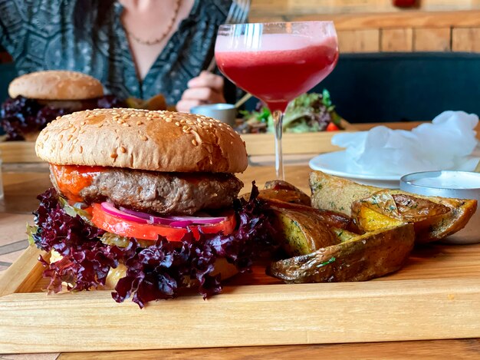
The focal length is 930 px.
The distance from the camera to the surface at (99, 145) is 50.8 cm.
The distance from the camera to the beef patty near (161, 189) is 51.7 cm.
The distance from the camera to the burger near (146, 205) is 52.0 cm.
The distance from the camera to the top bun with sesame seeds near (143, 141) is 50.5 cm.
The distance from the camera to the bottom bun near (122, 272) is 50.0 cm.
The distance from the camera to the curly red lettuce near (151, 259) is 48.5 cm.
